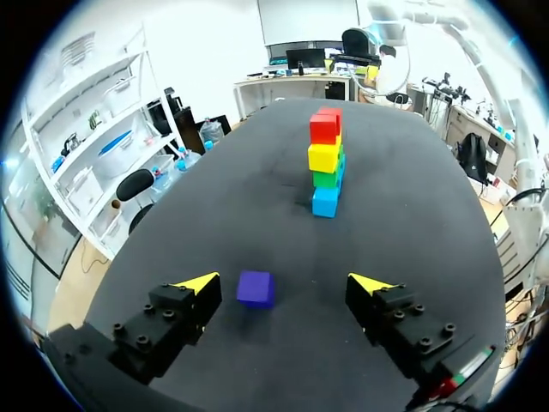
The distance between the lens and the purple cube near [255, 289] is 6 in.
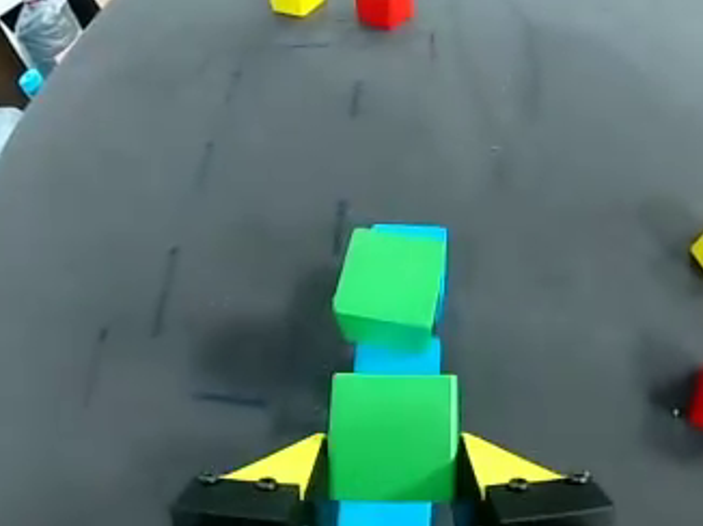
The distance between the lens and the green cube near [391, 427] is 4 in.
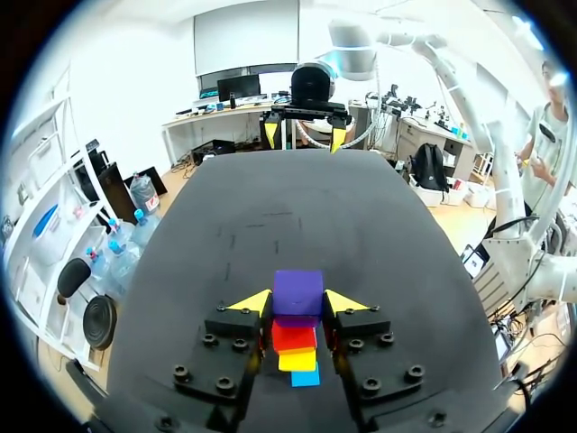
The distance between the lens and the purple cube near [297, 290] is 4 in.
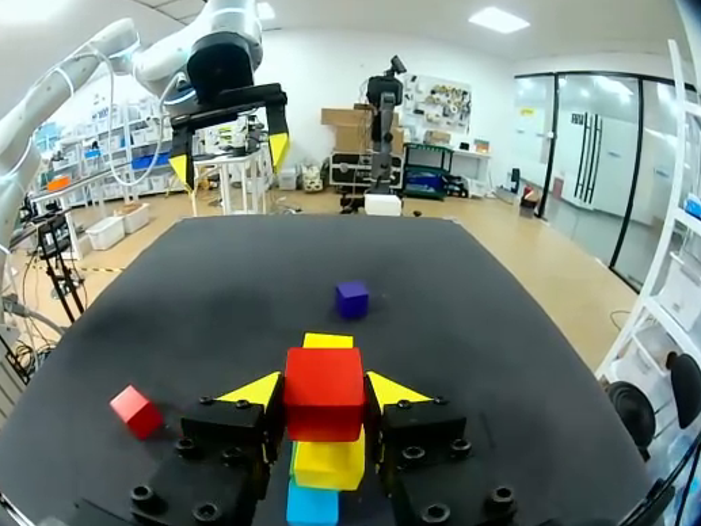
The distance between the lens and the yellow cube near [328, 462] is 4 in.
